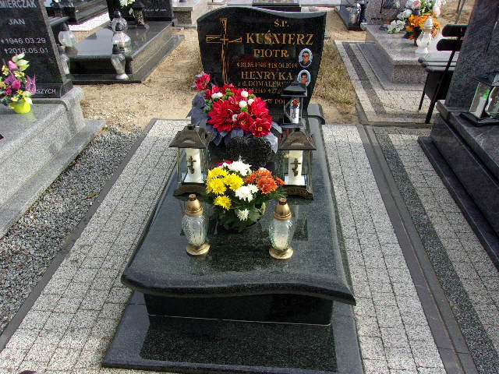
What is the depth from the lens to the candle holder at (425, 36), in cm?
414.9
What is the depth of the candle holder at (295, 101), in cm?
252.6
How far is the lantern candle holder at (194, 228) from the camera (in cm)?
156.4
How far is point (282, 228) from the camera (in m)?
1.443
